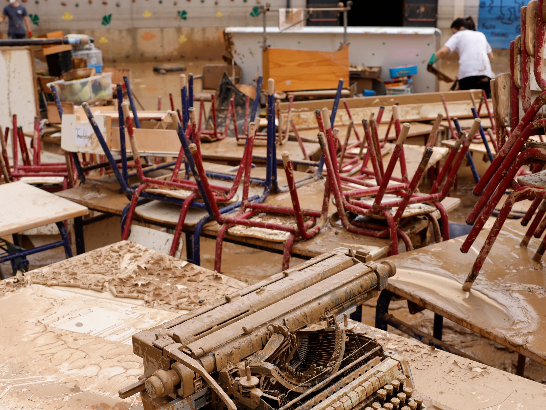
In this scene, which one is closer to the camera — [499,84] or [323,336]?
[323,336]

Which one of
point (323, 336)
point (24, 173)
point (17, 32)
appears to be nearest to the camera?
point (323, 336)

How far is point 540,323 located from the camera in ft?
6.79

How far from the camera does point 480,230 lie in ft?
8.11

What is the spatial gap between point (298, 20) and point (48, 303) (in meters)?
7.76

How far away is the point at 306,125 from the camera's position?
22.5 ft

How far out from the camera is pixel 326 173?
314 centimetres

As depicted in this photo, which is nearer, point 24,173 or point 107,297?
point 107,297

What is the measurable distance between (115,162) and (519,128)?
100 inches

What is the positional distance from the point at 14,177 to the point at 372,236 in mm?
2837

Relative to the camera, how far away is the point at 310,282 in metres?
1.64

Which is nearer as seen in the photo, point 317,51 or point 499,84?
point 499,84

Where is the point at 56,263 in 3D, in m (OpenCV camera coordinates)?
(-0.92, 0.25, 2.54)

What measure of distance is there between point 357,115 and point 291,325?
224 inches

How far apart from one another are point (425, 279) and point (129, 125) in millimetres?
2108

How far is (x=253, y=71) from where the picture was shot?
9369mm

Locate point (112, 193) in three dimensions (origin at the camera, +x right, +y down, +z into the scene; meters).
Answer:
(-1.11, -0.08, 4.12)

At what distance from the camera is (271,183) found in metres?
3.84

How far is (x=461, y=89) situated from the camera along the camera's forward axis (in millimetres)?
7591

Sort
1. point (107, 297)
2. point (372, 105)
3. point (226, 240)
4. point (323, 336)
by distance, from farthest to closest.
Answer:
point (372, 105) > point (226, 240) > point (107, 297) > point (323, 336)

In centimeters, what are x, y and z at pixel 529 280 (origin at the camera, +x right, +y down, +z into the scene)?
(106, 31, 241)

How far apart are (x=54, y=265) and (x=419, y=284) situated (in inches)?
60.2

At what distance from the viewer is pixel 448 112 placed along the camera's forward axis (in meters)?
6.22
